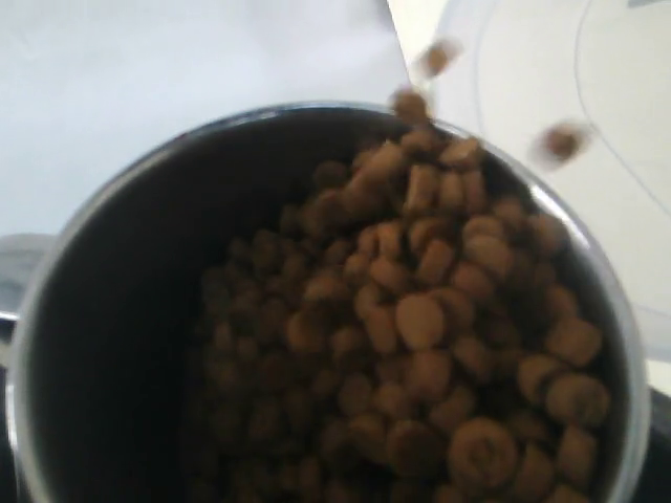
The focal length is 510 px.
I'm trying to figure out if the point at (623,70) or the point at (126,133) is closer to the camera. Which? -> the point at (623,70)
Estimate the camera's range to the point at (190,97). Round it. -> 37 cm
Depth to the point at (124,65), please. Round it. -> 35 cm
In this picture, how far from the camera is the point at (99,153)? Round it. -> 34 cm
